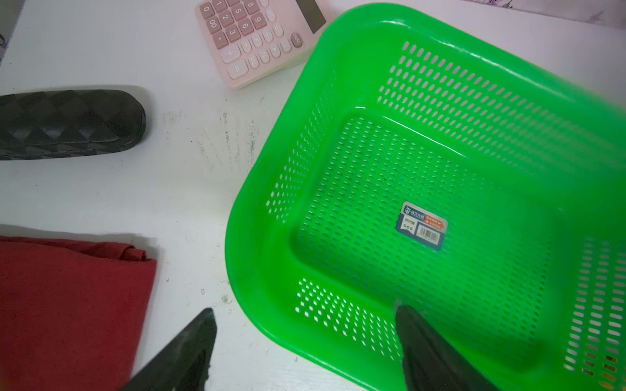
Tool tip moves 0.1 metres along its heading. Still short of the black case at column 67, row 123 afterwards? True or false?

True

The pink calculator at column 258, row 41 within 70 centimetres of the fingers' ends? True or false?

True

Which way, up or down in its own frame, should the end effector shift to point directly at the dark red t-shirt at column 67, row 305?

down

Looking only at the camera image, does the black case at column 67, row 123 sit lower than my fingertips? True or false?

False

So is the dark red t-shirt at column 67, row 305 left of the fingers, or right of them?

left

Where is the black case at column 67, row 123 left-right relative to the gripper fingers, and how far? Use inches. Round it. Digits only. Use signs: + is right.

-9

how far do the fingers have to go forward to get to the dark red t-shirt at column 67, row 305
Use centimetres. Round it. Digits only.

7

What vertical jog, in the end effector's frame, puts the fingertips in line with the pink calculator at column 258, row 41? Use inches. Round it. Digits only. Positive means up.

5

